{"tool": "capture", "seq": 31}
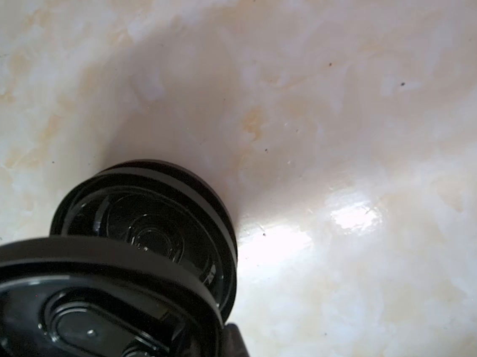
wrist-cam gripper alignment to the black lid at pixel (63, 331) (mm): 45 left, then 7 up
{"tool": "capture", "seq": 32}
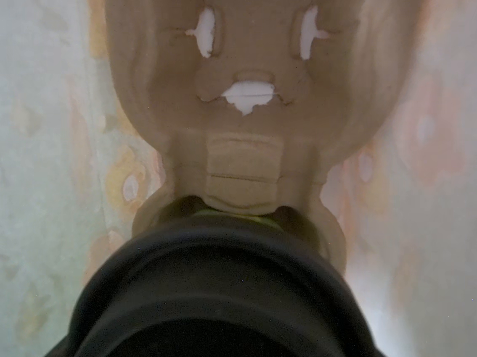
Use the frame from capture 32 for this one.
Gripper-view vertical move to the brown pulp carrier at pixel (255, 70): up
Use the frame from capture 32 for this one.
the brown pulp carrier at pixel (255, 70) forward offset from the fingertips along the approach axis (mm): 67
